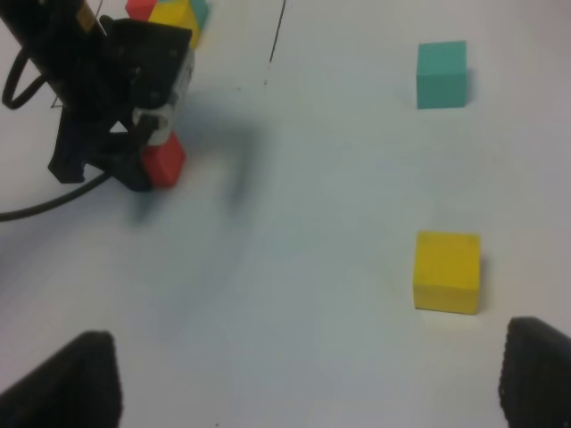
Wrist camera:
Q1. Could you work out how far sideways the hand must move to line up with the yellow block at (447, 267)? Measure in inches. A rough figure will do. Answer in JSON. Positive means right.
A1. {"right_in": 4}

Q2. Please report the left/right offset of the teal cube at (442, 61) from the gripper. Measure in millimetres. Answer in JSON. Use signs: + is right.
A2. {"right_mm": 138}

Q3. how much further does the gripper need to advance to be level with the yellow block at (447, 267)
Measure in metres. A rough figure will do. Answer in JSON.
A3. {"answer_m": 0.21}

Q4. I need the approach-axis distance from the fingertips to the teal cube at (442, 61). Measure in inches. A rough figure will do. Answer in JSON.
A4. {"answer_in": 14}

